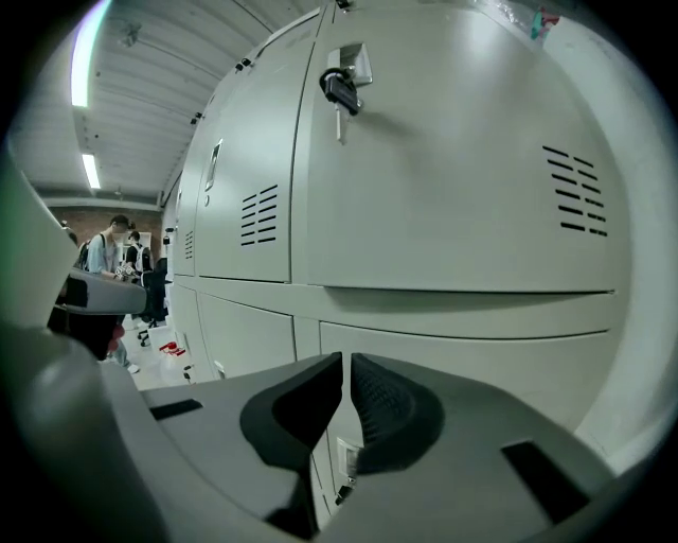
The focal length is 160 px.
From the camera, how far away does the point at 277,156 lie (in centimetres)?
15.1

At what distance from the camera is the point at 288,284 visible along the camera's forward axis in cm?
15.1

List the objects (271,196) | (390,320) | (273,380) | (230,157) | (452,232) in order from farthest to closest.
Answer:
(230,157), (271,196), (390,320), (452,232), (273,380)

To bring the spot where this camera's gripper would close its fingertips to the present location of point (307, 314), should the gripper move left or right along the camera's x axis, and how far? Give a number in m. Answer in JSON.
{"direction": "left", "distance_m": 0.023}

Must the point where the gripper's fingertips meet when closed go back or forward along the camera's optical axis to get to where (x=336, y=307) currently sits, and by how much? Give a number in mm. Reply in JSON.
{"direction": "forward", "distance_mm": 24}

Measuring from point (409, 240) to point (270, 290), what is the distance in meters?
0.142

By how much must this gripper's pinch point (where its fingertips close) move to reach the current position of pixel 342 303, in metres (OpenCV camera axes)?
(0.009, -0.028, 0.021)

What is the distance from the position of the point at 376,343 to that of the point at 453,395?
0.239 ft

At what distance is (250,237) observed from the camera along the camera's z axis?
0.572 feet

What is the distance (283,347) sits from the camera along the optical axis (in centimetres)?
16.3

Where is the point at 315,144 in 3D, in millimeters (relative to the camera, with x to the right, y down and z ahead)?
(-22, -112, 117)

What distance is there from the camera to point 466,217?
79 millimetres

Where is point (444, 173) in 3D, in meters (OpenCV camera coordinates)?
(0.066, -0.063, 0.081)

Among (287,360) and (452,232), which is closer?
(452,232)

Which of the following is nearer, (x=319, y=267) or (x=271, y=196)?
(x=319, y=267)

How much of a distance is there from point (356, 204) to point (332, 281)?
2.30 inches

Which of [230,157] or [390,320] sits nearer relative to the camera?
[390,320]

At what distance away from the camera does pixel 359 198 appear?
4.13 inches

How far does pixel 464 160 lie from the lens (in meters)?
0.074

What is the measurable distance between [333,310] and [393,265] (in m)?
0.063

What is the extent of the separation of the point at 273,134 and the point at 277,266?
168 mm

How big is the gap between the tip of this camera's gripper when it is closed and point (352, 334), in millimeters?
25

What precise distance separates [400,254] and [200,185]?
16.80 inches

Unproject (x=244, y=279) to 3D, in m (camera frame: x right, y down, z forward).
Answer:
(-0.124, 0.008, 0.189)

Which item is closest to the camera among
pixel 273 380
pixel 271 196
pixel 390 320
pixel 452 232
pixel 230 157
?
pixel 273 380

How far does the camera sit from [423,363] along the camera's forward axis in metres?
0.102

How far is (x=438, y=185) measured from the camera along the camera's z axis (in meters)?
0.084
